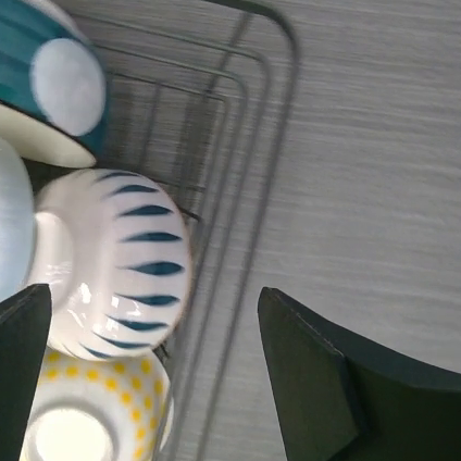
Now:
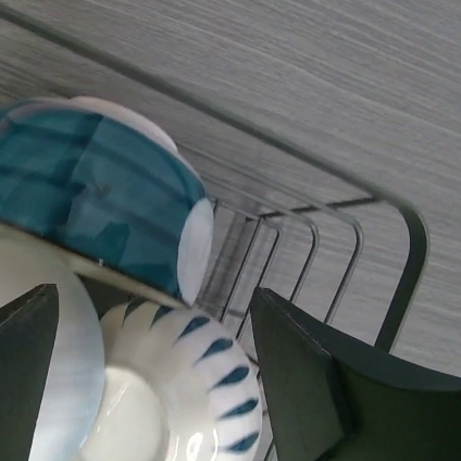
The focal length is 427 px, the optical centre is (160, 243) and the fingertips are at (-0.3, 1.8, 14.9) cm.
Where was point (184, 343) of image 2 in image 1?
[97, 186]
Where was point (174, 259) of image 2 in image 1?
[26, 81]
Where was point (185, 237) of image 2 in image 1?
[42, 66]
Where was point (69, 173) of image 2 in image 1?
out of view
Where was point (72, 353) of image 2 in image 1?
out of view
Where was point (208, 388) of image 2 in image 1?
[112, 216]
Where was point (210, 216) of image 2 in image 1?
[75, 58]
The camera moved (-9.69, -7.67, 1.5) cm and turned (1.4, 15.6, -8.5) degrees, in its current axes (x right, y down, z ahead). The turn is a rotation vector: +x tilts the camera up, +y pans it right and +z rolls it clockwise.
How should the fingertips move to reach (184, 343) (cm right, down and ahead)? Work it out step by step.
In image 1: (97, 186)
Lens distortion: small
Without the rotation = (97, 186) rotated by (-1.4, -15.6, 8.5) degrees = (-20, 174)
Shift in x = -20 - 184 = -204 px
Pixels from centre = -20 - 160 = -180 px
Depth = (focal length * move right - pixels from centre * move ahead) / shift = (427 * (-9.69) - (-180) * 1.5) / (-204) = (-4137.63 - (-270)) / (-204) = -3867.63 / (-204) = 19.0 cm
Right of the camera = (x - centre x) * depth / focal length = (184 - 160) * 19.0 / 427 = 1.1 cm
Down from the camera = (y - centre y) * depth / focal length = (343 - 243) * 19.0 / 427 = 4.4 cm
From the fingertips = (right, down, depth) - fingertips = (1.1, 4.4, 19.0) - (-0.3, 1.8, 14.9) = (1.4, 2.6, 4.1) cm
Is that point where the fingertips would close? no
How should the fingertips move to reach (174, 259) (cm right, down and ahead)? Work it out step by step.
In image 1: (26, 81)
Lens distortion: small
Without the rotation = (26, 81) rotated by (-1.4, -15.6, 8.5) degrees = (-85, 44)
Shift in x = -85 - 174 = -259 px
Pixels from centre = -85 - 160 = -245 px
Depth = (focal length * move right - pixels from centre * move ahead) / shift = (427 * (-9.69) - (-245) * 1.5) / (-259) = (-4137.63 - (-367.5)) / (-259) = -3770.13 / (-259) = 14.6 cm
Right of the camera = (x - centre x) * depth / focal length = (174 - 160) * 14.6 / 427 = 0.5 cm
Down from the camera = (y - centre y) * depth / focal length = (259 - 243) * 14.6 / 427 = 0.5 cm
From the fingertips = (right, down, depth) - fingertips = (0.5, 0.5, 14.6) - (-0.3, 1.8, 14.9) = (0.8, -1.3, -0.3) cm
Is that point where the fingertips would close? maybe
